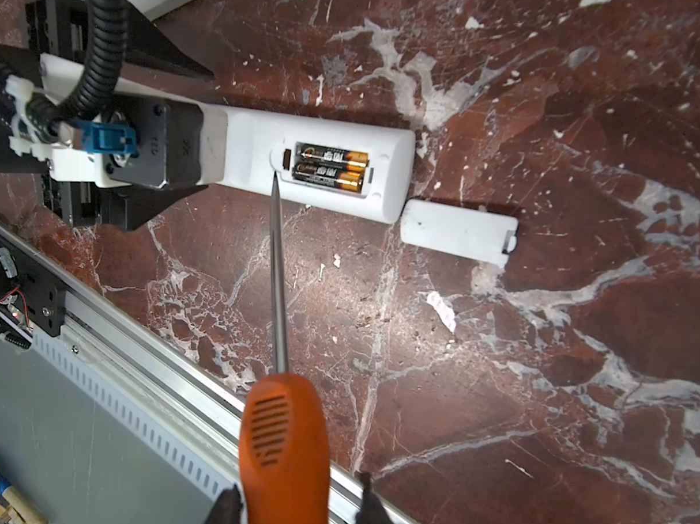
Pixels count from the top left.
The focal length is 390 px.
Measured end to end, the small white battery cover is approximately 62 mm.
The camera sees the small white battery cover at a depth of 220 mm.
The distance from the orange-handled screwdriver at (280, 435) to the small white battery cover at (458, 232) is 172 mm.
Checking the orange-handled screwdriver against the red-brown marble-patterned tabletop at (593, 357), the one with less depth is the orange-handled screwdriver.
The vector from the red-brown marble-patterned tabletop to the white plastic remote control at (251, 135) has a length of 232 mm.
